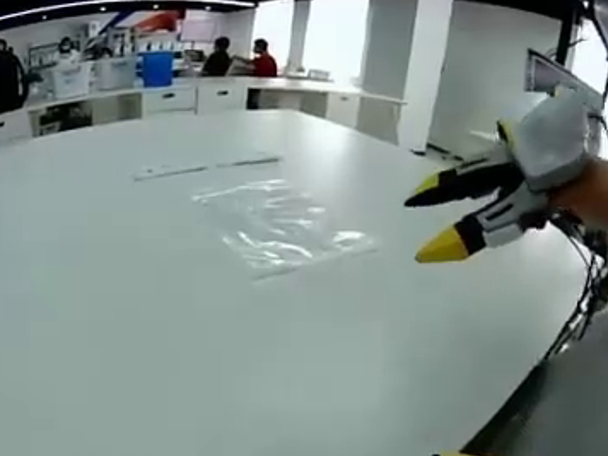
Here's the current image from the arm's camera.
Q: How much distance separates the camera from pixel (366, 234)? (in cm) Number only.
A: 46.6
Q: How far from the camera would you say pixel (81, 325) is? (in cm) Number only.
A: 25.1
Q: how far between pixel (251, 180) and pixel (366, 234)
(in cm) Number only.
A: 22.7
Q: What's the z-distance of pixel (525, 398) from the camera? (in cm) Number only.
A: 24.9
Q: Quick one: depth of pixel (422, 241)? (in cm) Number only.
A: 47.3
